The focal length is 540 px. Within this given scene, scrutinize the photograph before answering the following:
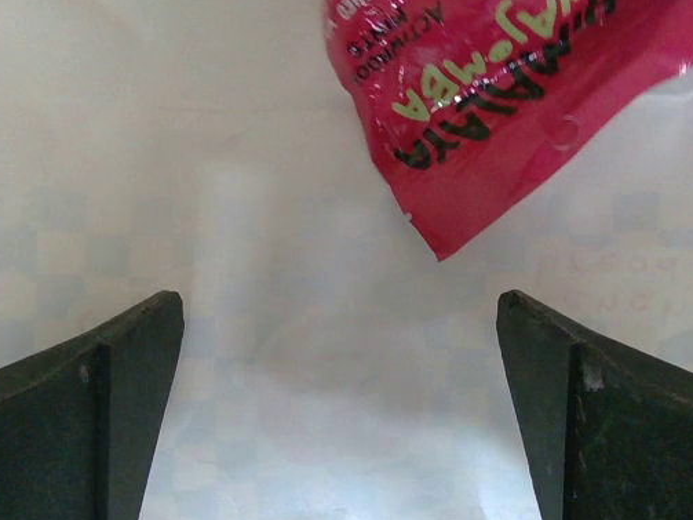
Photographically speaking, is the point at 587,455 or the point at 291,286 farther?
the point at 291,286

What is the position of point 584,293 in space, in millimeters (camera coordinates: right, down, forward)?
(81, 11, 185)

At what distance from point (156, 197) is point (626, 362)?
5.48 inches

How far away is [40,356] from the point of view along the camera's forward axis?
9.8cm

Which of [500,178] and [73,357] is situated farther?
[500,178]

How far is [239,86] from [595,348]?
122 millimetres

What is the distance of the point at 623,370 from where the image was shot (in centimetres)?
9.0

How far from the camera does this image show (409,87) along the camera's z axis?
0.157 metres

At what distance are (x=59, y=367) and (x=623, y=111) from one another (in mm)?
170

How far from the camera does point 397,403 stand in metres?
0.193

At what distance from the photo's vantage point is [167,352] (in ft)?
0.449

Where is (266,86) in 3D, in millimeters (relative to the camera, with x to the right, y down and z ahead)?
(-24, -53, 164)

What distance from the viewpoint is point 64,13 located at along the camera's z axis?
15.6 centimetres

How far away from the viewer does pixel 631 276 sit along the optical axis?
0.184 m

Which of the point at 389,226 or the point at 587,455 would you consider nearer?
the point at 587,455

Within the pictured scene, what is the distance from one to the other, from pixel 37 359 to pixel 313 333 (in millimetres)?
100

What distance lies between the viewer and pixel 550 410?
11.4cm
